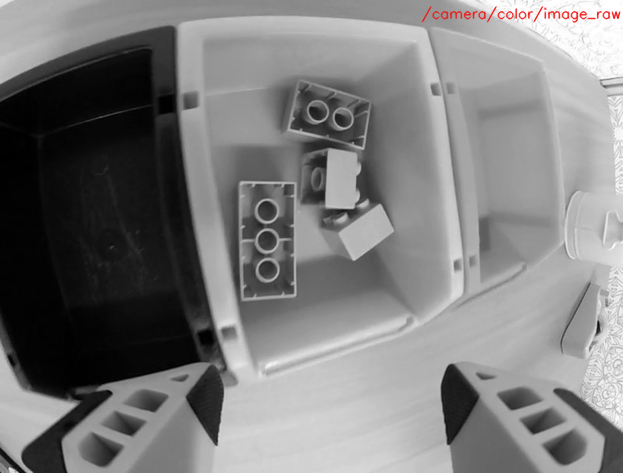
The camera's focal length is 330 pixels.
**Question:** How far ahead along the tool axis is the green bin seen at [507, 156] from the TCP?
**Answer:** approx. 16.9 cm

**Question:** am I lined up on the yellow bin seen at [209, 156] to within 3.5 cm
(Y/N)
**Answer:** N

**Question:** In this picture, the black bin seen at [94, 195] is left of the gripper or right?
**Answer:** left

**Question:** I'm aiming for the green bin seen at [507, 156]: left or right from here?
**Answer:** right

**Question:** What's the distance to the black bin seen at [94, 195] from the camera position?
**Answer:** approx. 15.8 cm

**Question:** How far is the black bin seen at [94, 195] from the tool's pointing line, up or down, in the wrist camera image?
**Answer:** 2.9 cm up

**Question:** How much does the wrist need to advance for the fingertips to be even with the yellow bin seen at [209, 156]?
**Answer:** approx. 5.1 cm

